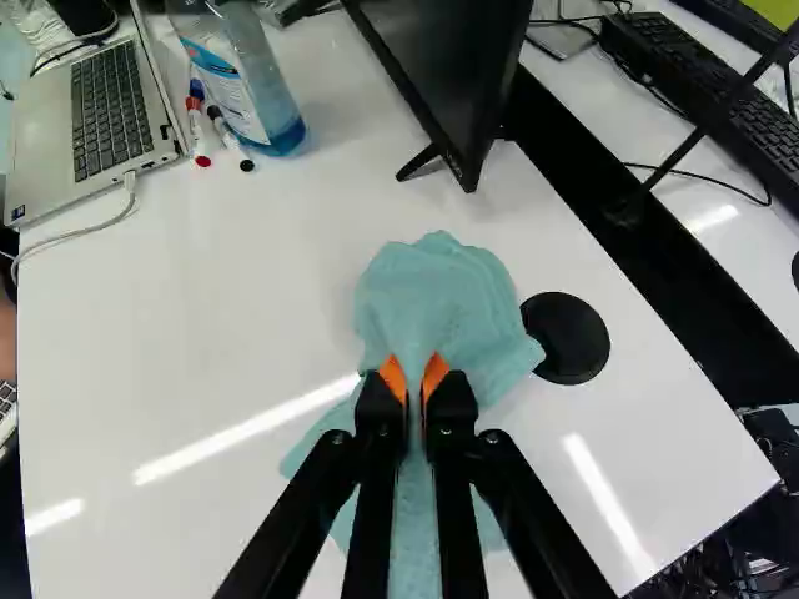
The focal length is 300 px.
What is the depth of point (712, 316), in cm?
29.0
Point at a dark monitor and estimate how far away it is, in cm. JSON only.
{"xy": [445, 56], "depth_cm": 23.4}
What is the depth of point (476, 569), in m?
0.080
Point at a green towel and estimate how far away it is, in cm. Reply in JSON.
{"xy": [432, 301], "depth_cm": 17.2}
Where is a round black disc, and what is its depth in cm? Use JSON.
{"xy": [571, 338], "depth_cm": 27.9}
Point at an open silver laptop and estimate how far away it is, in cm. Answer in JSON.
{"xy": [106, 106], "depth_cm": 39.5}
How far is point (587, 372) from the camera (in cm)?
26.9
